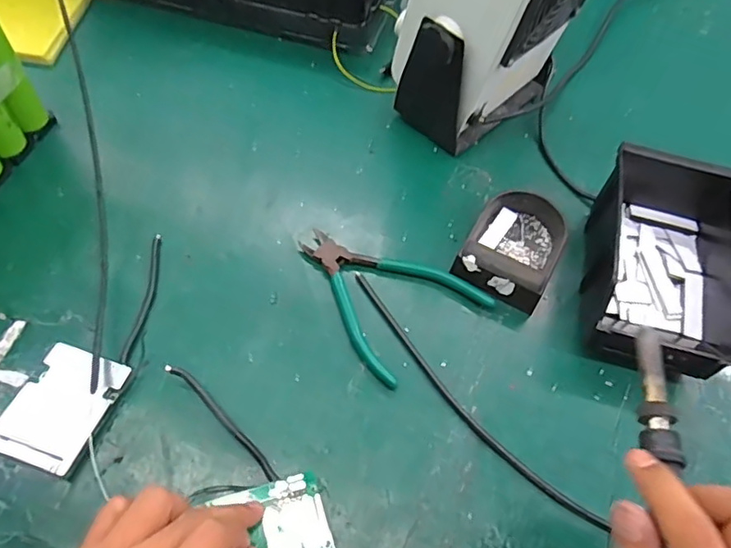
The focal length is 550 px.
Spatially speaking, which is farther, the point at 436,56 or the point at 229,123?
the point at 229,123

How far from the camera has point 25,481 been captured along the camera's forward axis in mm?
358

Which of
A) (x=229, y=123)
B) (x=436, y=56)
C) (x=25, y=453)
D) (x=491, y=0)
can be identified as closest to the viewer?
(x=25, y=453)

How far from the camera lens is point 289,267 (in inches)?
18.13

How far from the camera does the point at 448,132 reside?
522 millimetres

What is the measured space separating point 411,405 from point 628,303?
0.195 m

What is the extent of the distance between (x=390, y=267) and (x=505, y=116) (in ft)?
0.725

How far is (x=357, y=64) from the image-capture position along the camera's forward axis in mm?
608

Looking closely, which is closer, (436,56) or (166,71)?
(436,56)

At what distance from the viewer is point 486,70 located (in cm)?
45.8

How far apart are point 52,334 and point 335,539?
25.4cm

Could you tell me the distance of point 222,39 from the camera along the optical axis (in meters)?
0.617

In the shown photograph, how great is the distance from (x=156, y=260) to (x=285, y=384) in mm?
156

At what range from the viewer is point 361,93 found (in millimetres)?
584

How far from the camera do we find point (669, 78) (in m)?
0.608

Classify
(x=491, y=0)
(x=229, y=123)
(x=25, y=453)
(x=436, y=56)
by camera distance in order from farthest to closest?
(x=229, y=123), (x=436, y=56), (x=491, y=0), (x=25, y=453)

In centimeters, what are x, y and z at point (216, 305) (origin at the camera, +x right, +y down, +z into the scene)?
(-11.7, 2.5, 43.5)

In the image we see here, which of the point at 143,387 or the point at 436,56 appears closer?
the point at 143,387

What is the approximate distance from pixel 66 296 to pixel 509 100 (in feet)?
1.468

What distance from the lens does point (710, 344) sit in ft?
1.366

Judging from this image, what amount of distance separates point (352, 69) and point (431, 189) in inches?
7.16

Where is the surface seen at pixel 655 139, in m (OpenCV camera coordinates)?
(0.300, -0.139, 0.566)

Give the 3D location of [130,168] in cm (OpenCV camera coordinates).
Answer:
(-21.5, -9.6, 51.5)
